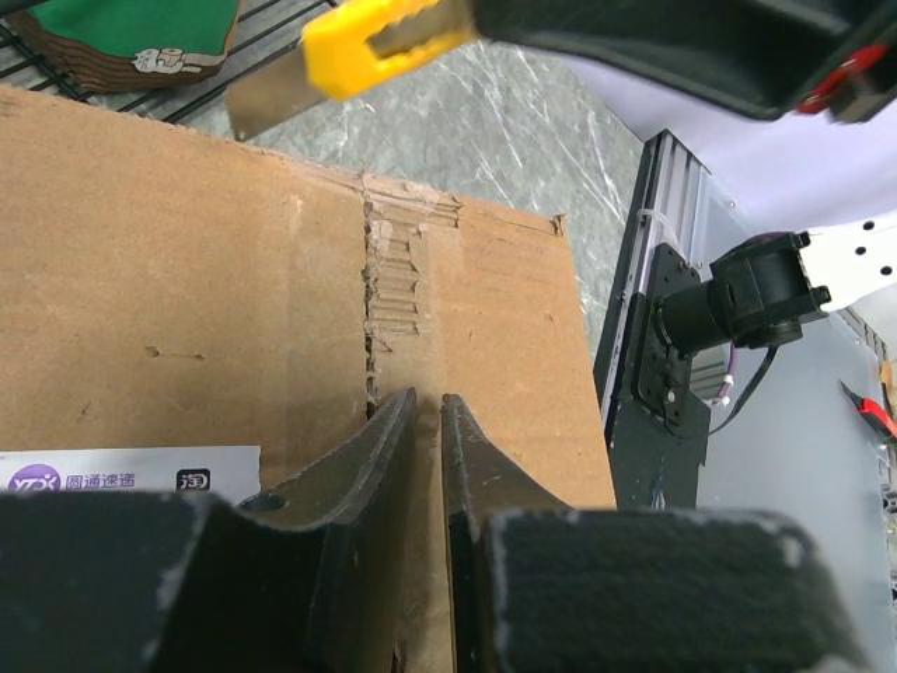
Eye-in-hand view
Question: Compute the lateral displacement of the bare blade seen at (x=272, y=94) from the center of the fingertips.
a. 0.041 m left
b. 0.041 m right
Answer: a

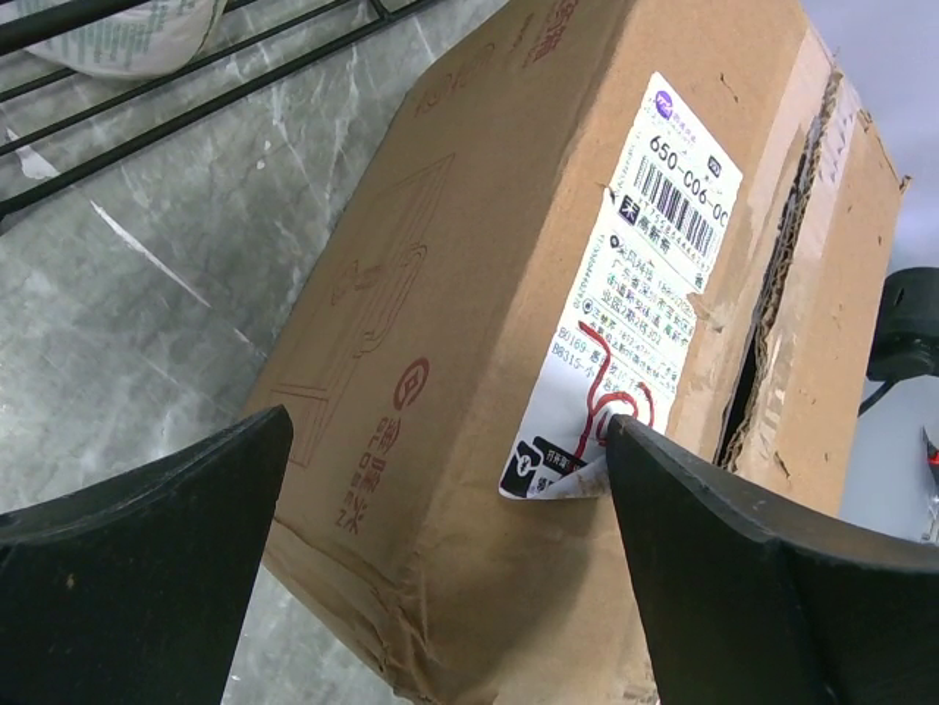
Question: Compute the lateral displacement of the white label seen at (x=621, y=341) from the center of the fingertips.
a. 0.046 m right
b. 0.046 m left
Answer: a

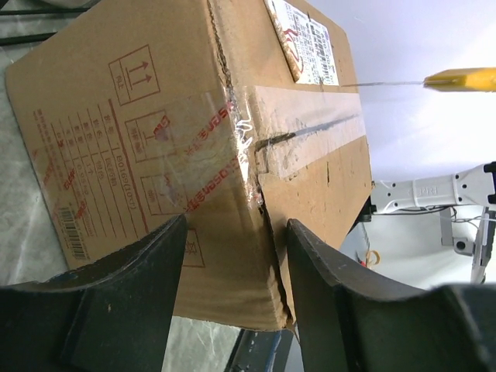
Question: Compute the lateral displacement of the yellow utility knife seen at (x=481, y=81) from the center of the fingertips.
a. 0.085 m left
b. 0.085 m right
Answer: b

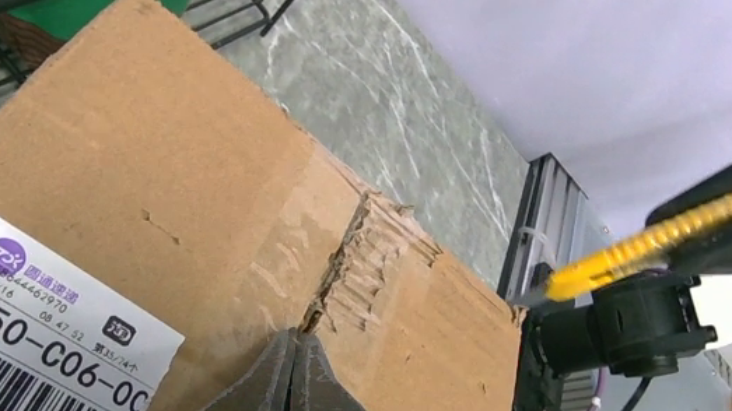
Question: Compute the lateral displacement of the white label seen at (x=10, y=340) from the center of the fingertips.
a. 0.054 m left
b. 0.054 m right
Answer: a

